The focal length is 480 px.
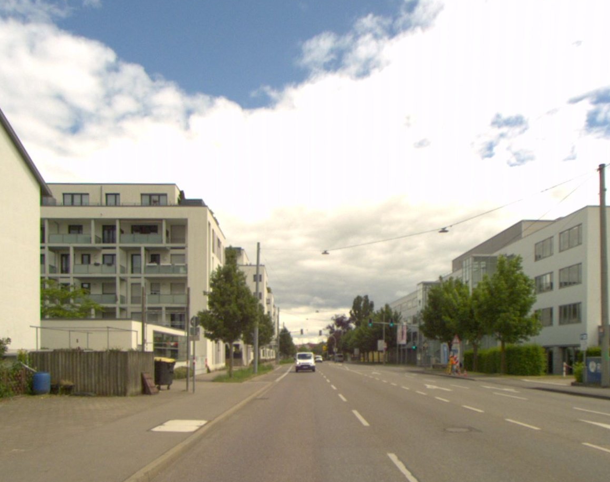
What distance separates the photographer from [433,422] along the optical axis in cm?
1034

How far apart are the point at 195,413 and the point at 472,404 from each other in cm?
810

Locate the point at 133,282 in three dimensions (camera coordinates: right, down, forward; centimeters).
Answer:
(-1689, 423, 4755)

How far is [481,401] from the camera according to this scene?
48.8 feet

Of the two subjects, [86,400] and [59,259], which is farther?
[59,259]

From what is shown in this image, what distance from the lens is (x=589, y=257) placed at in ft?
147

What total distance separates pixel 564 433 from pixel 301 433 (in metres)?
5.13

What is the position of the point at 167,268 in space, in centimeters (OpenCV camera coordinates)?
(-1311, 282, 4611)

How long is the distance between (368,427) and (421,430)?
1179 millimetres

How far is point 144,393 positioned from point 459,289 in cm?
3975

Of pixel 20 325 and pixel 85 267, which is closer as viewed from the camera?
pixel 20 325

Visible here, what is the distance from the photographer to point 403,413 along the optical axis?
11813mm

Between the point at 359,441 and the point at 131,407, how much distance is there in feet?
25.7

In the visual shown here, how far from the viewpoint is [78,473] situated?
18.8 feet

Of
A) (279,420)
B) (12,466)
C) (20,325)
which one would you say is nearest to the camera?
(12,466)

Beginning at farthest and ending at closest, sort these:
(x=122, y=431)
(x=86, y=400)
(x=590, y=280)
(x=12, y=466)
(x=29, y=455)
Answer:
(x=590, y=280), (x=86, y=400), (x=122, y=431), (x=29, y=455), (x=12, y=466)

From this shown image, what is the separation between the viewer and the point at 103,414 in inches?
449

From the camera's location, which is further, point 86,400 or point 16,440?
point 86,400

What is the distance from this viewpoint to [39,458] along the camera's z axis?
21.8 feet

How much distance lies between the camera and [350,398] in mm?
16222

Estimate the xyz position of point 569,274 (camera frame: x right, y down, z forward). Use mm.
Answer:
(26806, 3550, 49214)

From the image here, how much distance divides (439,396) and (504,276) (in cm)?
2074

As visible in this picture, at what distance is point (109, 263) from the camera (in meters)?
45.9
